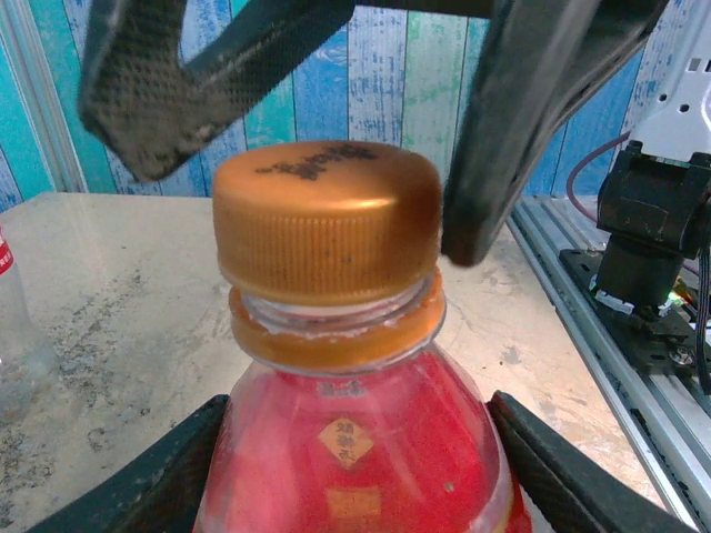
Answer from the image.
### How far is the red bottle @ (356, 466) to the metal rail @ (609, 358)? Round it.
14 in

### Checking: how far is the metal rail @ (609, 358) from my camera right now? Round it.
14 in

### Now determine: the point at (637, 238) or the orange cap @ (326, 222), which is farther from the camera?
the point at (637, 238)

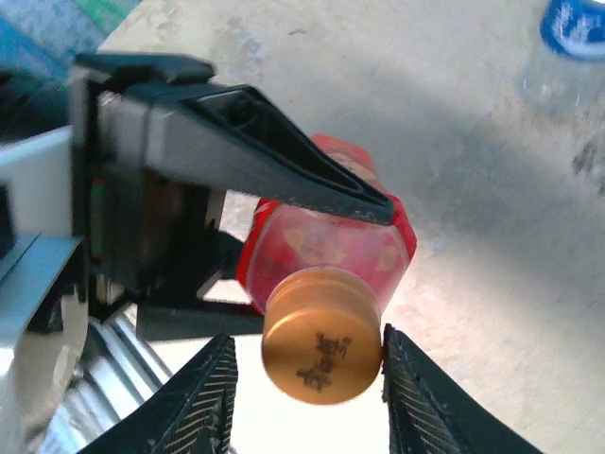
### How far is the point at (583, 218) to the red-and-yellow bottle @ (317, 241)? Round it.
12 in

### Checking: how far is the red-and-yellow bottle @ (317, 241) from my camera right now? Round it.
5 in

### Now determine: the point at (45, 250) or the point at (80, 162), which is farther from the camera?
the point at (80, 162)

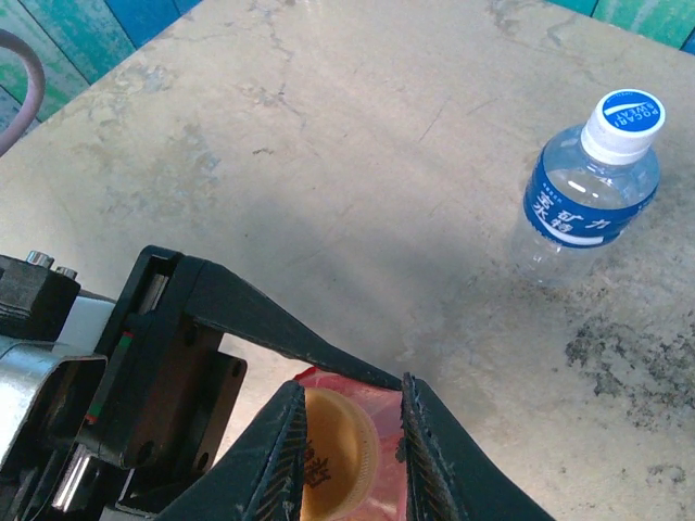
### How far is the point at (441, 128) to the blue-label bottle @ (593, 182)? Round it.
8 in

### Checking: how far is the point at (441, 128) from my camera right now? Round it.
16 in

### Now determine: the blue-label bottle @ (593, 182) or the point at (255, 339), which is farther from the camera?
the blue-label bottle @ (593, 182)

